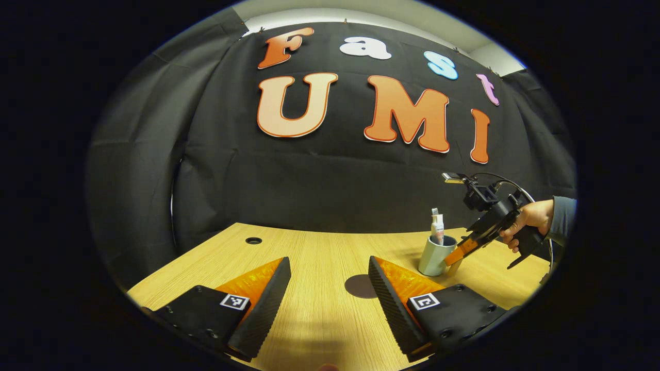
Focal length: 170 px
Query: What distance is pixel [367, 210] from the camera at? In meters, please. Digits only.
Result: 0.641
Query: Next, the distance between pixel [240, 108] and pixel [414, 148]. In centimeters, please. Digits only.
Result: 76.6
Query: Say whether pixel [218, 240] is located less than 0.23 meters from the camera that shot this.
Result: no
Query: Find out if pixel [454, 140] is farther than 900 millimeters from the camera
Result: no
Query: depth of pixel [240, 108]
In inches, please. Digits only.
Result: 21.8
